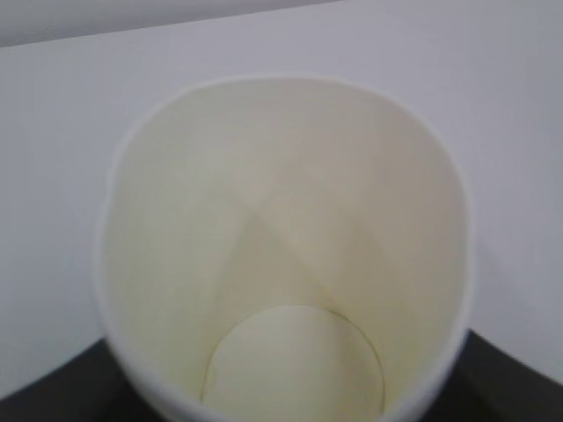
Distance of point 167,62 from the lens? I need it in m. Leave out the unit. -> 0.294
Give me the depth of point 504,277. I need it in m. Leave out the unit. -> 0.153
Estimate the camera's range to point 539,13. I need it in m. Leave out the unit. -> 0.323
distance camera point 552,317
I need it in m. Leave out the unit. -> 0.141
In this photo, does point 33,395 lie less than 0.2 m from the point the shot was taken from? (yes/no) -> yes
